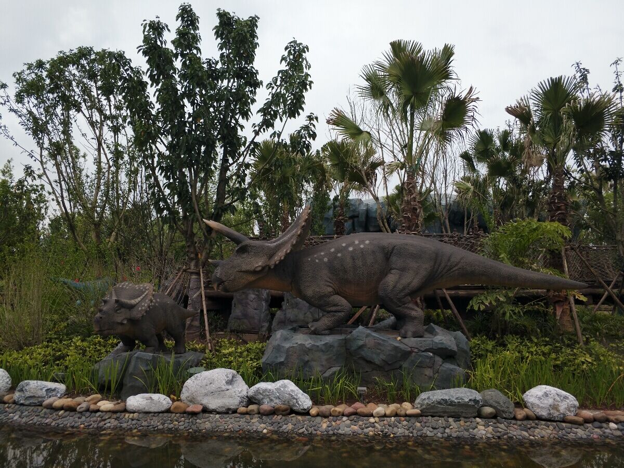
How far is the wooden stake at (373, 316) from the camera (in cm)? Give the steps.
Endpoints: (378, 304), (369, 327)
Actual size ~ 33.6 cm
Size in pixels = sqrt((378 - 369)**2 + (327 - 304)**2) = 25 px
Focal length ~ 450 px
Distance = focal length * actual size / size in pixels = 450 * 33.6 / 25 = 604.8 cm
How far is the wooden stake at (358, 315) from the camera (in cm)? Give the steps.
Endpoints: (366, 306), (348, 324)
Actual size ~ 36.0 cm
Size in pixels = sqrt((366 - 348)**2 + (324 - 306)**2) = 25 px
Distance = focal length * actual size / size in pixels = 450 * 36.0 / 25 = 648.0 cm
